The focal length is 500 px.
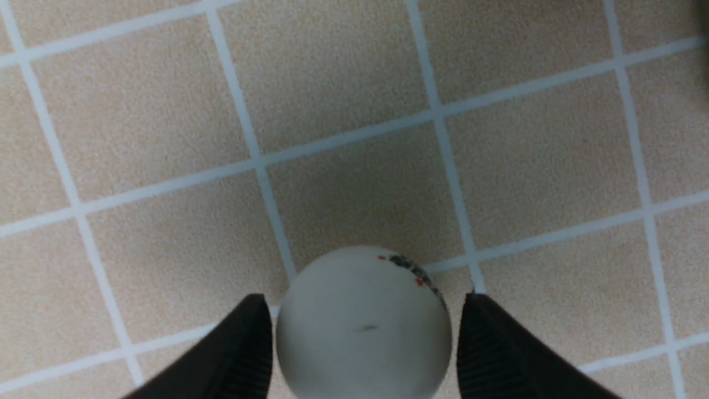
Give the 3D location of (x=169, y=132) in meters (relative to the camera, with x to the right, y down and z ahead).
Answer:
(-0.047, -0.019, 0.127)

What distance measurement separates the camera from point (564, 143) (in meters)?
0.130

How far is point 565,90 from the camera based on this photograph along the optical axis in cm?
12.8

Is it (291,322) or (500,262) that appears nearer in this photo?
(291,322)

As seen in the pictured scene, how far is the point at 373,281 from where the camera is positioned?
4.05 inches

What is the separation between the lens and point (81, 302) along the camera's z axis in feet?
0.437

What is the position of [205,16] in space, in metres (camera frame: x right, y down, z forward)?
(-0.037, -0.046, 0.124)

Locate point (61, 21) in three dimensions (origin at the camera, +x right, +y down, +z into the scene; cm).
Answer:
(-7.2, -4.5, 12.3)

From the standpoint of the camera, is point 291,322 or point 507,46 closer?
point 291,322

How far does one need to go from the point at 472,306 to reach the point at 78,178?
0.102 metres

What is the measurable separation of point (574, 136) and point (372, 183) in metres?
0.053

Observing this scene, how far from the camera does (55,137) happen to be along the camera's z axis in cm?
12.7

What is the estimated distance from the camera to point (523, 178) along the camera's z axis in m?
0.131

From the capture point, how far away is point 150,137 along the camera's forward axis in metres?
0.127

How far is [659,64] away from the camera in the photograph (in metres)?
0.128

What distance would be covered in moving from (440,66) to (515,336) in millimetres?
69

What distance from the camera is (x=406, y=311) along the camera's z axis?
0.101 metres

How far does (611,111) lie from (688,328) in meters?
0.064

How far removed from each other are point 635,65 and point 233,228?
11.1cm

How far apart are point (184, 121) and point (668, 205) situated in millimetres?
128
